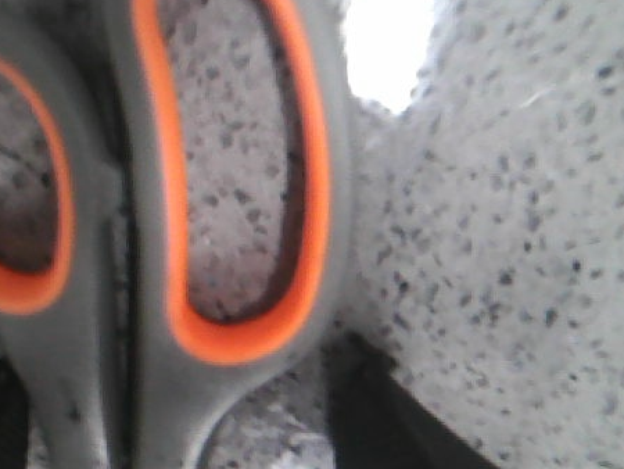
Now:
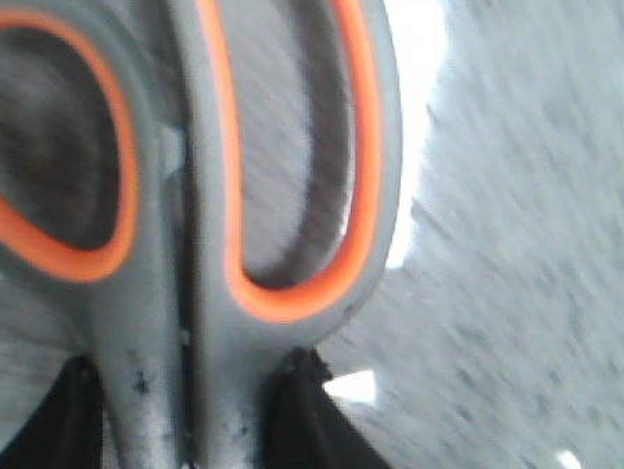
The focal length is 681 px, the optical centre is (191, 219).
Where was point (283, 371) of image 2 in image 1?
moved
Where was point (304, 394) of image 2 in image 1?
on the gripper
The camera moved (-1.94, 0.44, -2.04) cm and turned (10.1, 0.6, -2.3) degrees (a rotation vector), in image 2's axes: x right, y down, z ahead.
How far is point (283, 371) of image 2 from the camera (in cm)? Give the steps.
In image 1: it moved, so can't triangulate
Estimated depth ≈ 10.8 cm
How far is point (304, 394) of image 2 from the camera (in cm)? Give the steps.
In image 1: it moves with the camera, so can't triangulate
Estimated depth ≈ 10.1 cm
